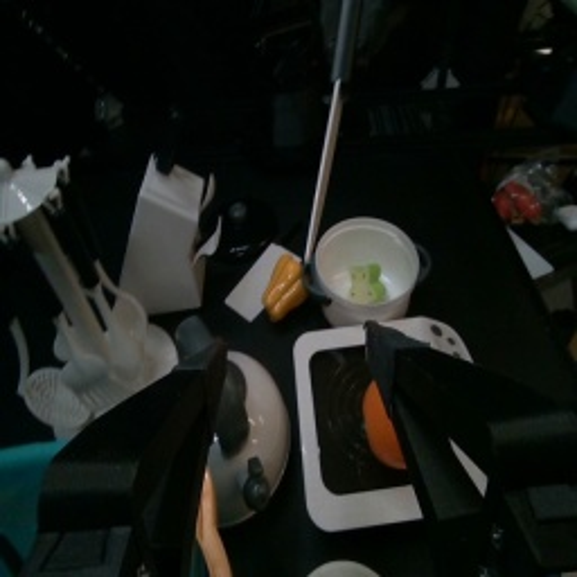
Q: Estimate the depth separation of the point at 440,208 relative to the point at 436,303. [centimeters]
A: 12.0 centimeters
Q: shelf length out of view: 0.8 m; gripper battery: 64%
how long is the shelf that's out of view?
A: 0.8 m
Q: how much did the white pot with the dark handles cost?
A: i can't tell its price from a photo.
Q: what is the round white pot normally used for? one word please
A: cooking
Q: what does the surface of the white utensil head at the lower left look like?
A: it's dotted with lots of small holes.
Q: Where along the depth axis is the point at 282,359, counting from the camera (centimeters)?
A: 43.9 centimeters
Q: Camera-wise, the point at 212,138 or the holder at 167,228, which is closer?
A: the holder at 167,228
